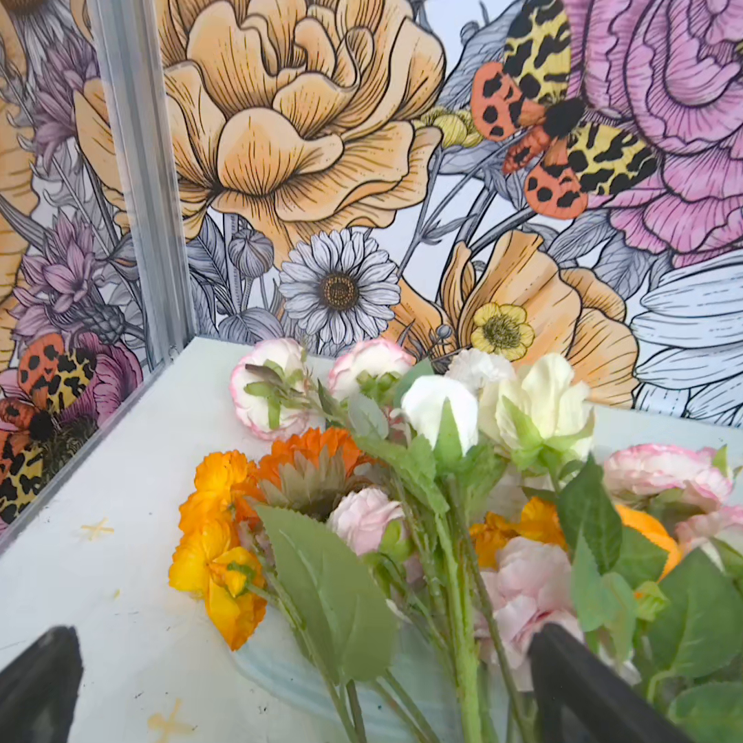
Suppose the image is rotated 180 degrees. Which of the flower at <339, 275> or the pink bloom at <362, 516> would end up nearer the bottom edge?
Answer:
the flower
For an observer way out past the pink bloom and the flower at <339, 275>, facing the camera, which would be the foreground object, the pink bloom or the flower at <339, 275>?
Answer:
the flower
